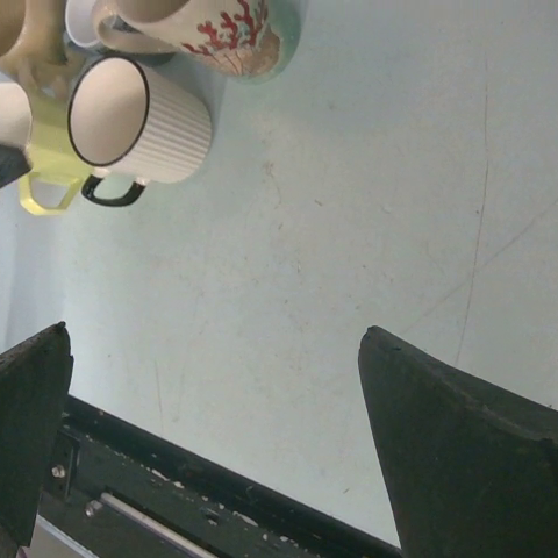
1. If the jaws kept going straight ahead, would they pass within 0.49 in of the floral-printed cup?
Nope
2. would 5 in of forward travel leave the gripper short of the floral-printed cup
Yep
